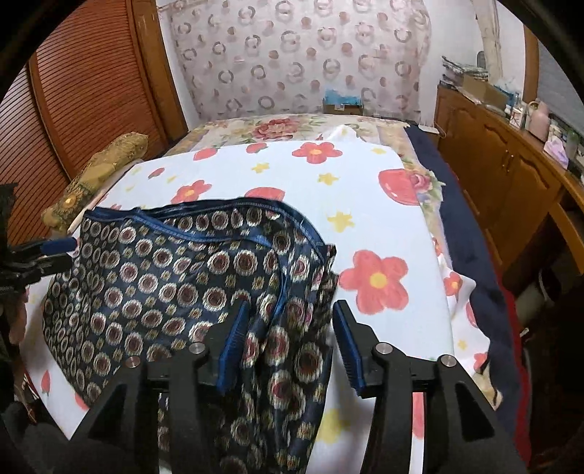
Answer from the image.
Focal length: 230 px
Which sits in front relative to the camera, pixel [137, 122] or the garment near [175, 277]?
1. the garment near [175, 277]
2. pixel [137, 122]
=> 1. the garment near [175, 277]
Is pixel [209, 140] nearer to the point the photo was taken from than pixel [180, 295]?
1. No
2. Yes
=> 1. No
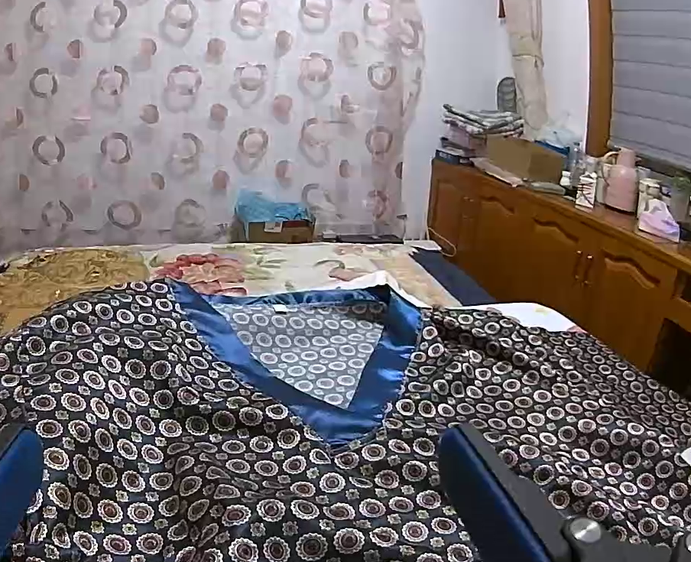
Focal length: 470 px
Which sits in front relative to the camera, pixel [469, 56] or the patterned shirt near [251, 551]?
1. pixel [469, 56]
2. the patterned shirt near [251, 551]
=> 2. the patterned shirt near [251, 551]
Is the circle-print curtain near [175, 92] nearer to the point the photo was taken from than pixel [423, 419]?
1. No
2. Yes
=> 1. No
